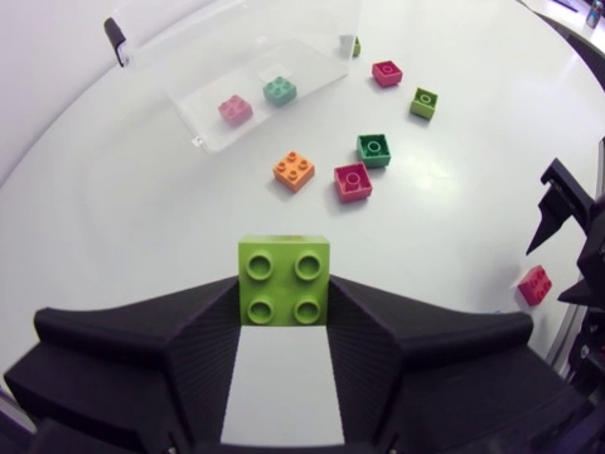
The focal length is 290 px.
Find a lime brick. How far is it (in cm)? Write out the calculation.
Location: (284, 280)
Edge pixels: (238, 280), (328, 280)
Size in the image = 328 - 238 = 90 px
Physical size ≈ 3.1 cm
Distance = focal length · physical size / size in the image = 290 · 3.1 / 90 = 10.0 cm
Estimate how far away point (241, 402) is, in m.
0.220
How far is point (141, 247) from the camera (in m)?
0.301
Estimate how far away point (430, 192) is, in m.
0.283
